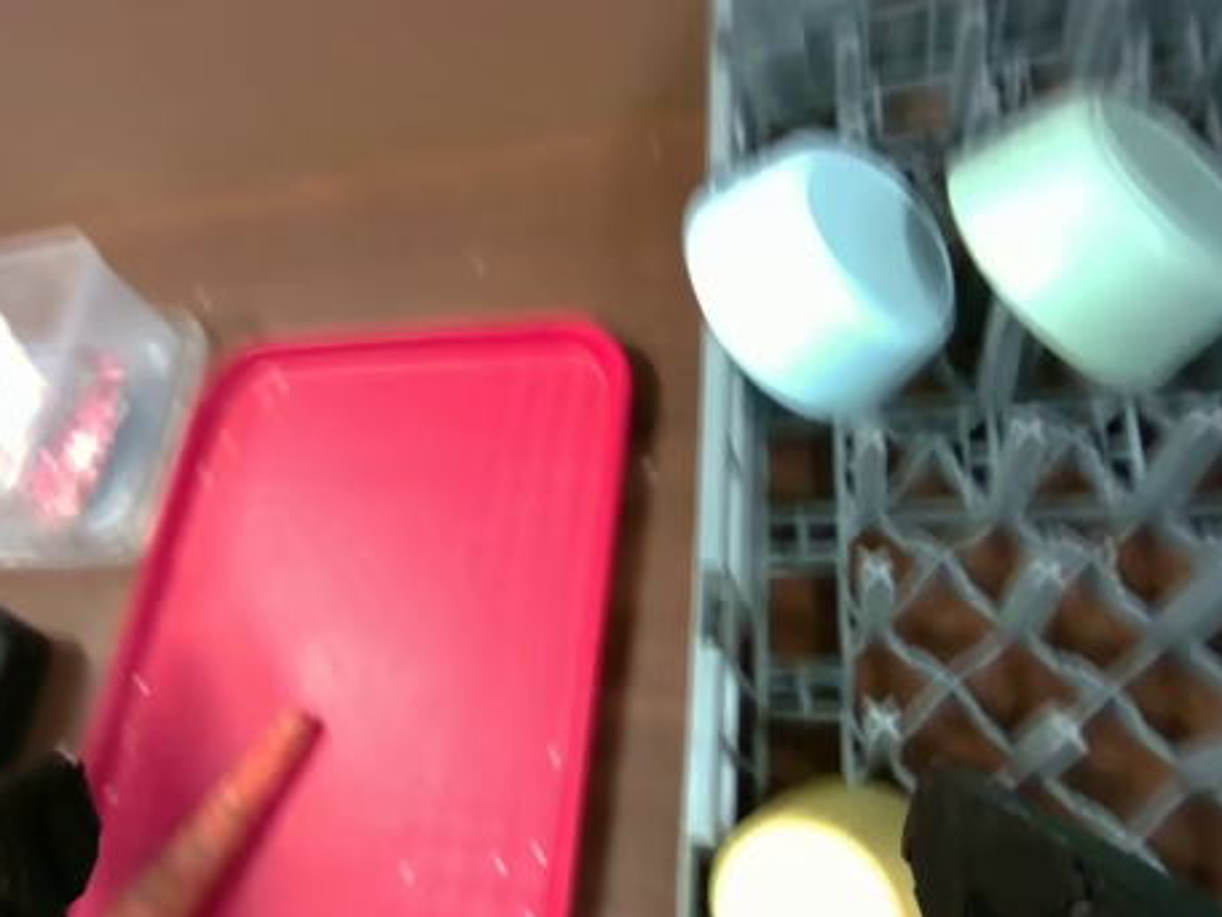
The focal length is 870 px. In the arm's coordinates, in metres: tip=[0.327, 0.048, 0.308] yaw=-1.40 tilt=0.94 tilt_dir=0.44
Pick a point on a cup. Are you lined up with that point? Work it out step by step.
Cup: pixel (810, 872)
Going straight down, the gripper lands at: (723, 875)
Error right in the image ~ 0.026 m
Error up in the image ~ 0.000 m
Image right, in the arm's axes = (cos(yaw), sin(yaw)) = (cos(-1.40), sin(-1.40)) = (0.170, -0.985)
Image up, in the arm's axes = (-sin(yaw), cos(yaw)) = (0.985, 0.170)
Move = error right * image right + error up * image up = 0.026 * (0.170, -0.985) + 0.000 * (0.985, 0.170) = (0.004, -0.026) m
Target = tip + move = (0.327, 0.048) + (0.004, -0.026) = (0.331, 0.022) m
Length of the move = sqrt(0.004**2 + (-0.026)**2) = 0.026 m
Lined up (within 0.02 m)? 0.026 >= 0.02, so no
